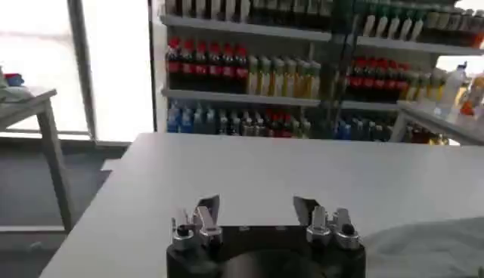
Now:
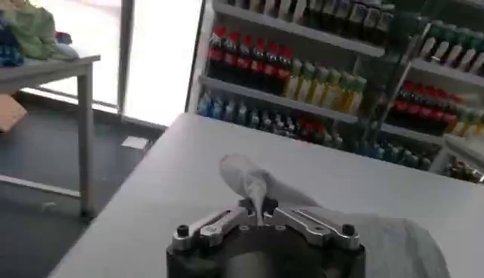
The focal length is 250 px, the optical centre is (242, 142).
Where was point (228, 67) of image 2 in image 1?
[188, 76]
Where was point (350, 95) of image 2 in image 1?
[308, 81]
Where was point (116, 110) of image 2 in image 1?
[89, 137]
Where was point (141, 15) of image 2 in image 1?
[93, 38]
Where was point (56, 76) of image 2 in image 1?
[14, 119]
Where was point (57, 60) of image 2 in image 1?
[11, 104]
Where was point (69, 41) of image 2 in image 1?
[21, 82]
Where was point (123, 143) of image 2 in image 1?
[102, 168]
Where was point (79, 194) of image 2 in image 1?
[63, 228]
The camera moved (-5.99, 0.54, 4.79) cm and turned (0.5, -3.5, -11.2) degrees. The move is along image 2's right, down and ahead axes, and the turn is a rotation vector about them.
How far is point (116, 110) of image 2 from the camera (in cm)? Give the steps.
Same point in image 1: (89, 137)
Lens distortion: small
Corrected for the turn = (89, 137) rotated by (-0.5, 3.5, 11.2) degrees = (113, 112)
Shift in x = 113 − 116 = -3 px, too small to triangulate
Depth ≈ 202.8 cm
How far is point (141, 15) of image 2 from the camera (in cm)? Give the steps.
Same point in image 1: (93, 38)
Lens distortion: small
Corrected for the turn = (93, 38) rotated by (-0.5, 3.5, 11.2) degrees = (135, 19)
Shift in x = 135 − 141 = -6 px, too small to triangulate
Depth ≈ 175.0 cm
